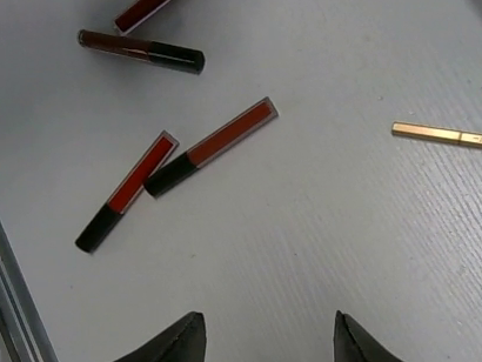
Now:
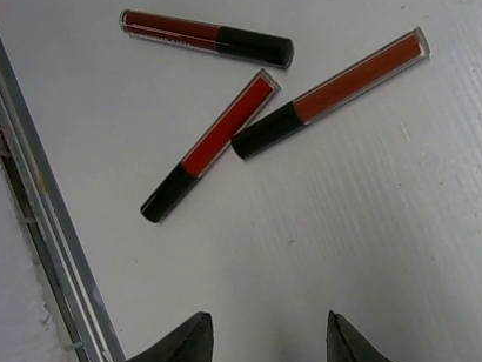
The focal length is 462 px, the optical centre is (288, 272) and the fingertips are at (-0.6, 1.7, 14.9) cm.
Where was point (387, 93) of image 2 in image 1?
[253, 141]
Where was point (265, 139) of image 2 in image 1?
[169, 179]
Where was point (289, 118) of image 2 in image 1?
[185, 162]
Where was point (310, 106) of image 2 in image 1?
[200, 154]
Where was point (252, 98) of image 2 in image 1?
[158, 151]
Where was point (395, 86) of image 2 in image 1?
[258, 136]
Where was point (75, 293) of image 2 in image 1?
[19, 327]
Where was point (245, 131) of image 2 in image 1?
[153, 175]
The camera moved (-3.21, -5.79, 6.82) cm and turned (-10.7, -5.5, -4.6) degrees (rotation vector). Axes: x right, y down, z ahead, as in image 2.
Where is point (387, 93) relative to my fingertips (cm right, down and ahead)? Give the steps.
In image 1: (253, 141)
Lens distortion: small
Without the rotation = (253, 141) rotated by (10.7, 5.5, 4.6) degrees = (312, 41)
Parallax in x = 312 − 387 = -75 px
Pixels from centre = 312 − 288 = 24 px
Depth = (focal length × move right − pixels from centre × move ahead) / parallax = (462 × (-3.21) − 24 × 6.82) / (-75) = (-1483.02 − 163.68) / (-75) = -1646.7 / (-75) = 22.0 cm
Right of the camera = (x − centre x) × depth / focal length = (387 − 288) × 22.0 / 462 = 4.7 cm
Down from the camera = (y − centre y) × depth / focal length = (93 − 272) × 22.0 / 462 = -8.5 cm
Offset = (right, down, depth) − fingertips = (4.7, -8.5, 22.0) − (-0.6, 1.7, 14.9) = (5.3, -10.2, 7.1) cm
Would the fingertips close on that exact spot? no
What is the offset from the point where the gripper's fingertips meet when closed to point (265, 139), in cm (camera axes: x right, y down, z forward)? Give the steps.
In image 1: (169, 179)
Lens distortion: small
Without the rotation = (169, 179) rotated by (10.7, 5.5, 4.6) degrees = (221, 79)
Parallax in y = 79 − 139 = -60 px
Pixels from centre = 79 − 272 = -193 px
Depth = (focal length × move down − pixels from centre × move ahead) / parallax = (462 × (-5.79) − (-193) × 6.82) / (-60) = (-2674.98 − (-1316.26)) / (-60) = -1358.72 / (-60) = 22.6 cm
Right of the camera = (x − centre x) × depth / focal length = (265 − 288) × 22.6 / 462 = -1.1 cm
Down from the camera = (y − centre y) × depth / focal length = (139 − 272) × 22.6 / 462 = -6.5 cm
Offset = (right, down, depth) − fingertips = (-1.1, -6.5, 22.6) − (-0.6, 1.7, 14.9) = (-0.5, -8.2, 7.7) cm
Would the fingertips close on that exact spot? no
